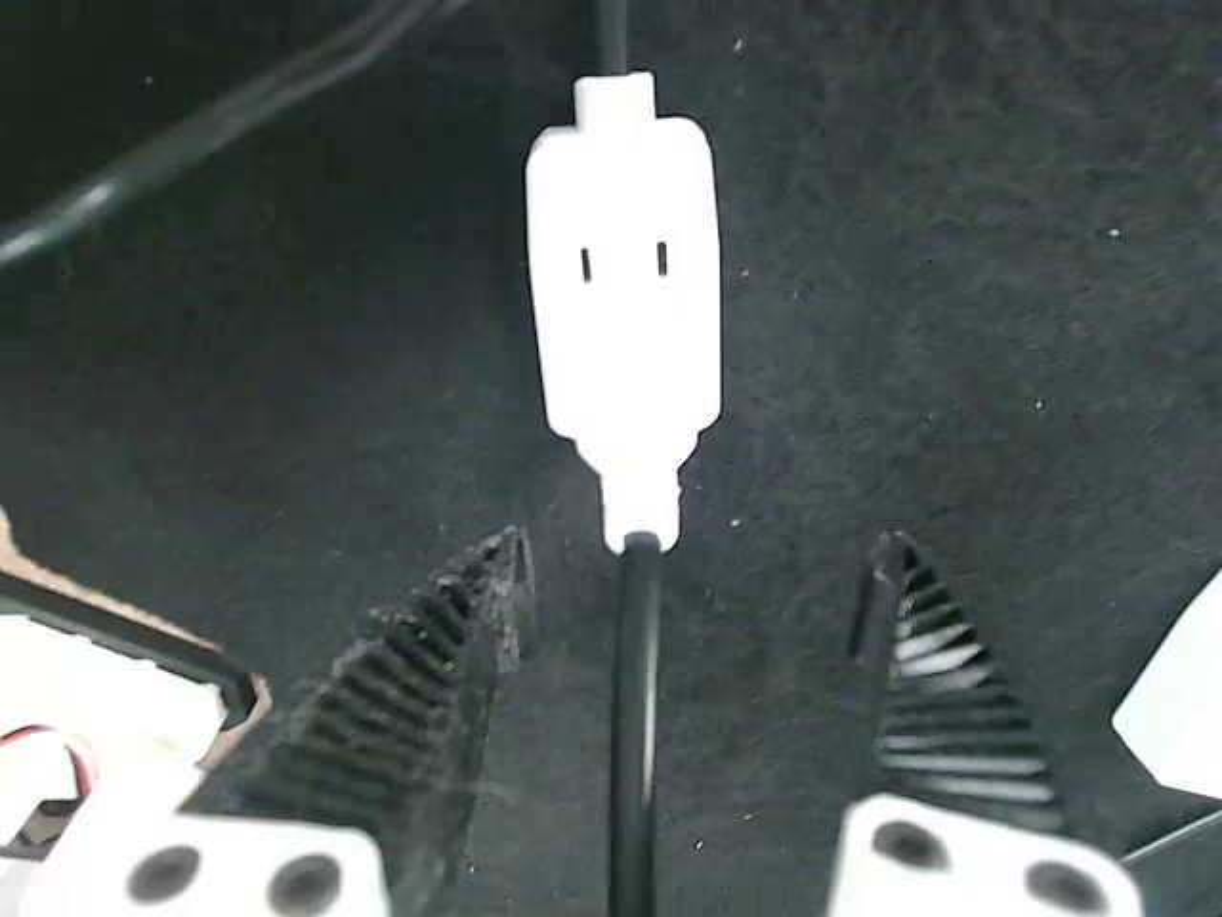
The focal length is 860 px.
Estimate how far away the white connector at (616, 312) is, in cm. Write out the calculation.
True size ≈ 2.9 cm
Endpoints: (536, 317), (719, 307)
Size in pixels = √((719 − 536)² + (317 − 307)²) = 183 px
Distance = focal length × true size / size in pixels = 860 × 2.9 / 183 = 13.6 cm
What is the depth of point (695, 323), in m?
0.137
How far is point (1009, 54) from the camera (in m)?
0.135
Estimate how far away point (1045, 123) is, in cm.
14.0
